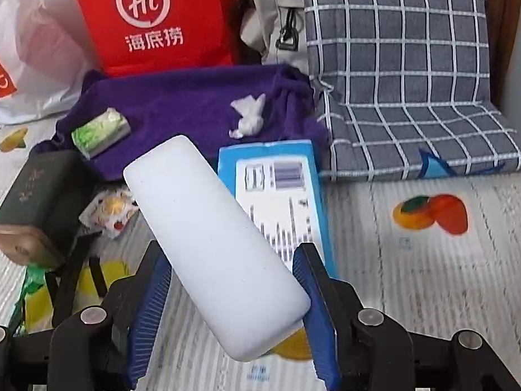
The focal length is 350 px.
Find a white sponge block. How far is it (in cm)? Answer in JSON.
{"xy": [245, 293], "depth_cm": 9.1}
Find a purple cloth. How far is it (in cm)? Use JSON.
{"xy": [167, 104], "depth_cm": 51.1}
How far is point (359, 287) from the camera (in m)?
0.264
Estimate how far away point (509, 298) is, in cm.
21.6
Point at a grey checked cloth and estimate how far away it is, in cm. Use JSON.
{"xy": [397, 41], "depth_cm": 38.7}
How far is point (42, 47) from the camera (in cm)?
47.5
